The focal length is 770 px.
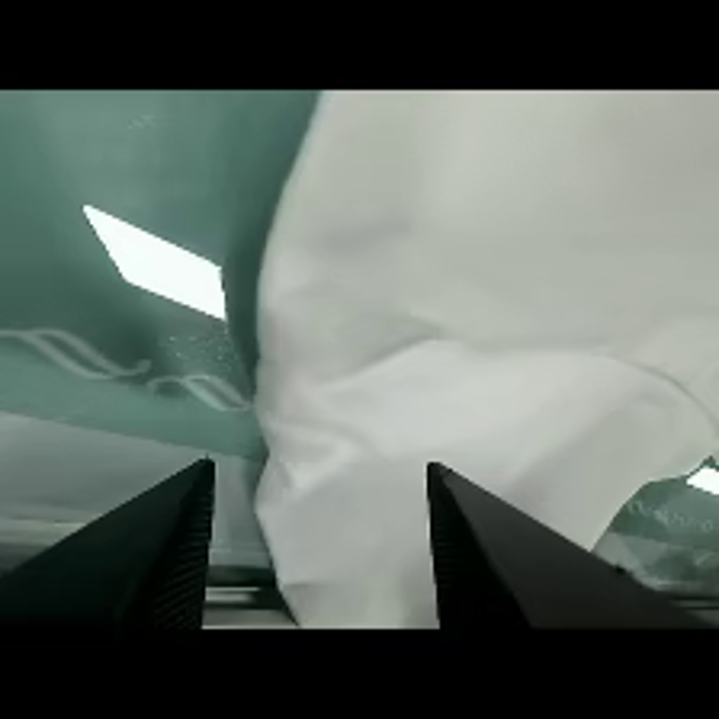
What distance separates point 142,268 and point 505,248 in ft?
0.278

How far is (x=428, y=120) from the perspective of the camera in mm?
144

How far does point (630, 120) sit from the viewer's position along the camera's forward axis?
0.541 ft

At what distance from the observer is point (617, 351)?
240 mm

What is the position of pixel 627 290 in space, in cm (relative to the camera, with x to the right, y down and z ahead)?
(8.2, -2.3, 21.5)

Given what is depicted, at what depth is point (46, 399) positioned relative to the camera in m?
0.161

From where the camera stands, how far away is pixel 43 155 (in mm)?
120

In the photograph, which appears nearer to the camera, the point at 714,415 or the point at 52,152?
the point at 52,152

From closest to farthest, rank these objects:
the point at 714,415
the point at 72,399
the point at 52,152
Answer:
the point at 52,152, the point at 72,399, the point at 714,415

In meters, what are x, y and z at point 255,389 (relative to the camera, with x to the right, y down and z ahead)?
(-0.019, 0.004, 0.185)

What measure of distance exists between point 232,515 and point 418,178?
11.9 centimetres

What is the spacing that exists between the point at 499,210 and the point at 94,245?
0.086 metres

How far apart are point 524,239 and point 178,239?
8.3 cm

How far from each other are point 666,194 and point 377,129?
8.8 cm

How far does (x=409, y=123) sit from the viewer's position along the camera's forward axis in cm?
14.2

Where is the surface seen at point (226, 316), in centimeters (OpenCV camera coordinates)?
(-2.3, -1.2, 16.2)

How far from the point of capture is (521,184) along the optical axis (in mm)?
166

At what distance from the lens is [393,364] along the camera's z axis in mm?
200

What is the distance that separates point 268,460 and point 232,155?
98 millimetres

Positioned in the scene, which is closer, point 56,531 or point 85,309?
point 85,309

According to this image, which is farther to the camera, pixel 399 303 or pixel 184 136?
pixel 399 303

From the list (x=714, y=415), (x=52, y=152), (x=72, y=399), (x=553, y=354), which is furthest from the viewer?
(x=714, y=415)

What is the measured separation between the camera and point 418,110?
0.141m
